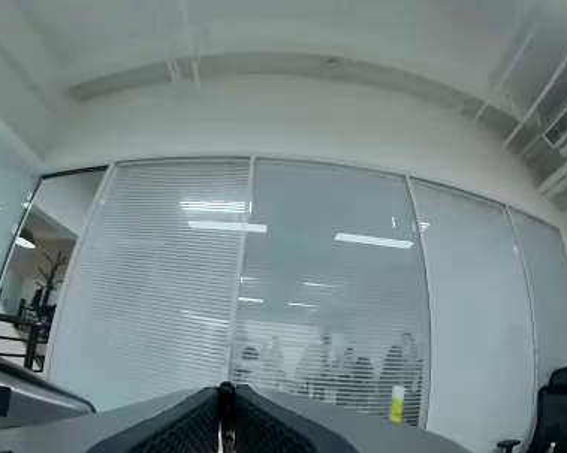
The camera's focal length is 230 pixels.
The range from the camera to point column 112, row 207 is 129.4 centimeters.
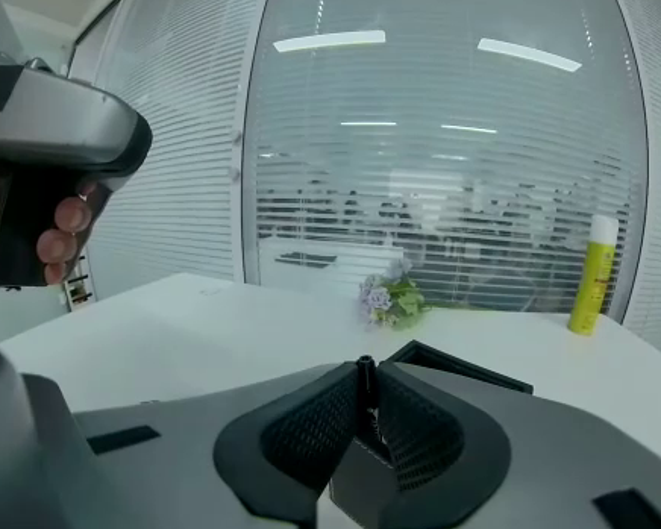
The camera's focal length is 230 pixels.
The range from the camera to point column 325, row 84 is 43.8 centimeters.
